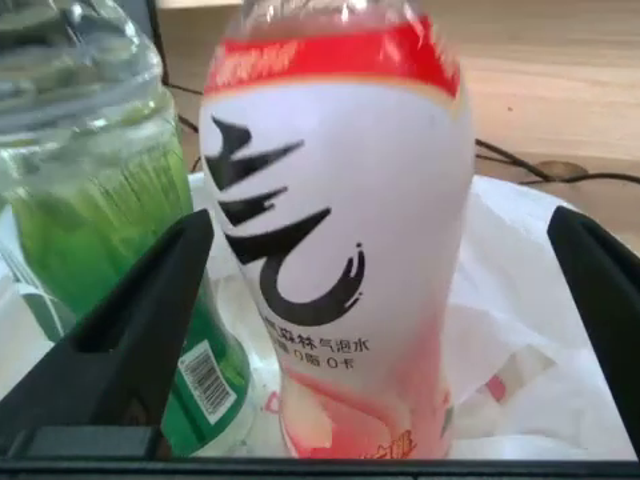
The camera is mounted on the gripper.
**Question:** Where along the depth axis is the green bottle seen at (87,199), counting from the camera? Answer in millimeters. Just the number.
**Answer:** 124

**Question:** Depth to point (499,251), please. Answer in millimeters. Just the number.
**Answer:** 177

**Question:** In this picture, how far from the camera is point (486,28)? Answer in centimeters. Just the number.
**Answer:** 36.7

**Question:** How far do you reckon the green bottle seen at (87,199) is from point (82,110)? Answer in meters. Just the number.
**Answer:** 0.024

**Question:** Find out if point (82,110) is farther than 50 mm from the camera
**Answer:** Yes.

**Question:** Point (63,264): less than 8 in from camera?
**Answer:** Yes.

